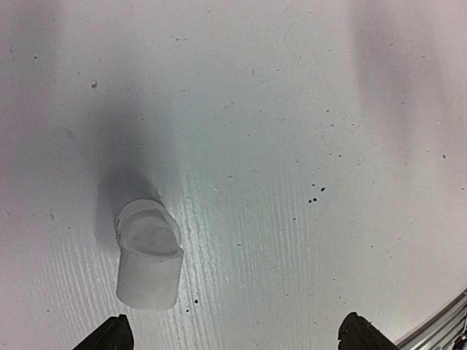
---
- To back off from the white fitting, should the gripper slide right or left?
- Right
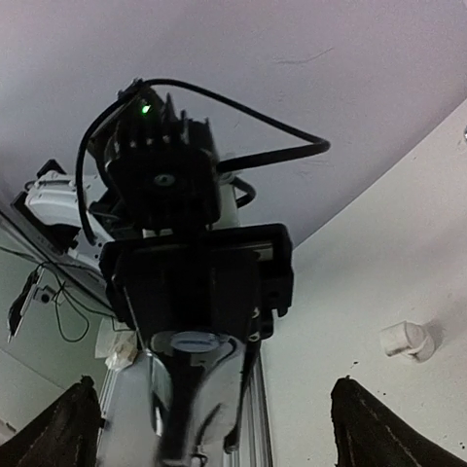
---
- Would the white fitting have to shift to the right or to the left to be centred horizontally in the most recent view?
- Left
